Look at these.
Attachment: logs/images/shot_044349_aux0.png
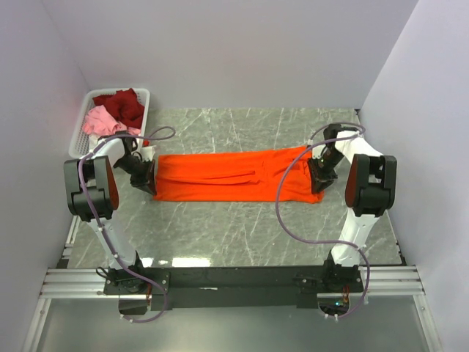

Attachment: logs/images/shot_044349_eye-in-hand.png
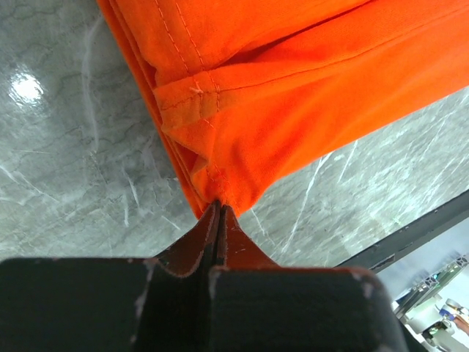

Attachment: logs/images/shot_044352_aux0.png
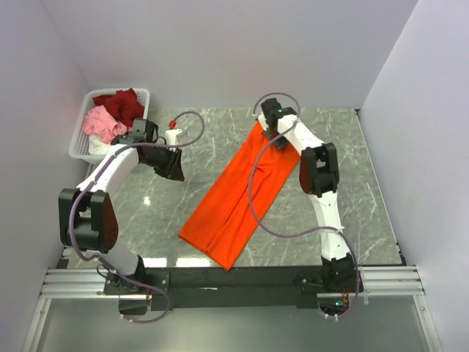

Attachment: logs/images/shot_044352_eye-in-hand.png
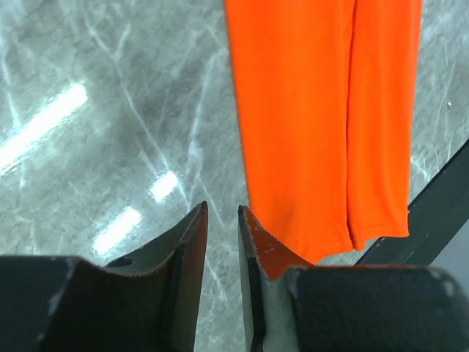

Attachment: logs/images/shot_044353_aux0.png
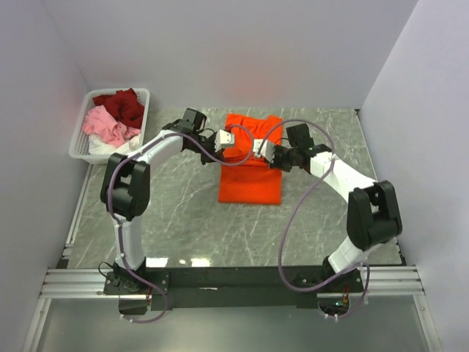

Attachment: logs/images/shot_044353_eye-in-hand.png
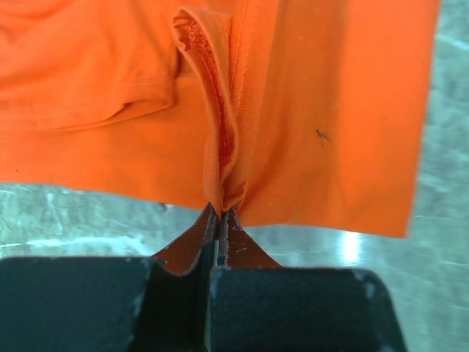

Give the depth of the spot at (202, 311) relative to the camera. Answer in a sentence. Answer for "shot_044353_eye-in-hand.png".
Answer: The scene depth at the spot at (202, 311) is 5.8 centimeters.
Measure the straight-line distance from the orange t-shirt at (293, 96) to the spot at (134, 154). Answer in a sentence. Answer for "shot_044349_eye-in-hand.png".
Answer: Measured in 3D, the distance from the orange t-shirt at (293, 96) to the spot at (134, 154) is 8.2 centimeters.
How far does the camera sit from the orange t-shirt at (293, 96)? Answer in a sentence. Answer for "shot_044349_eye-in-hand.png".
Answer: From the lens, the orange t-shirt at (293, 96) is about 14.2 centimeters away.
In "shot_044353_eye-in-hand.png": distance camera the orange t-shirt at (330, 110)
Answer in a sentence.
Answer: Looking through the camera, the orange t-shirt at (330, 110) is about 19.9 centimeters away.
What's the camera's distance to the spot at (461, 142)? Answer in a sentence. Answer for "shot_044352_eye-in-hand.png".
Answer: By my estimate, the spot at (461, 142) is 40.0 centimeters from the camera.
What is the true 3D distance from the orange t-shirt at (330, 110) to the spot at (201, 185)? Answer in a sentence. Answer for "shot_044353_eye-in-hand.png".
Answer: The distance separating the orange t-shirt at (330, 110) and the spot at (201, 185) is roughly 10.9 centimeters.
